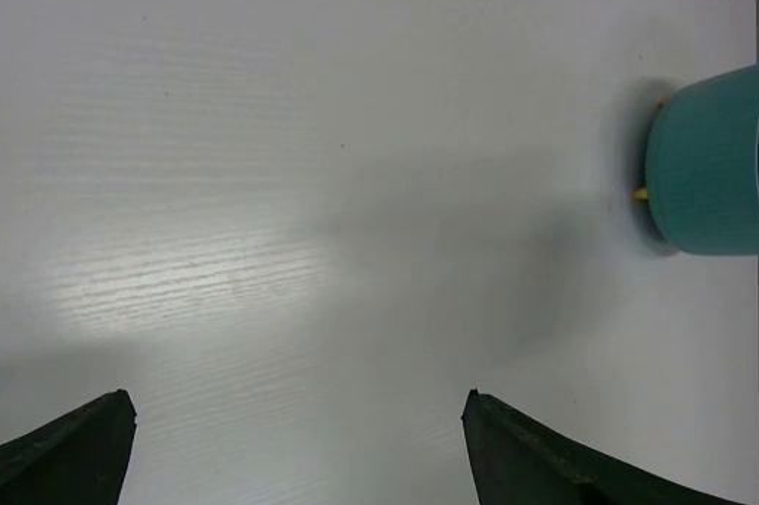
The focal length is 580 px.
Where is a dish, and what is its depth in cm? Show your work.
Pixel: (722, 164)
Endpoints: (710, 78), (710, 253)
Apparent size = 253 − 78 = 175 px
Real size ≈ 13.6 cm
Distance = focal length × real size / apparent size = 580 × 13.6 / 175 = 45.1 cm
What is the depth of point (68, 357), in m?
0.26
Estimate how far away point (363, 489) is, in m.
0.35
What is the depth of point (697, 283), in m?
0.55
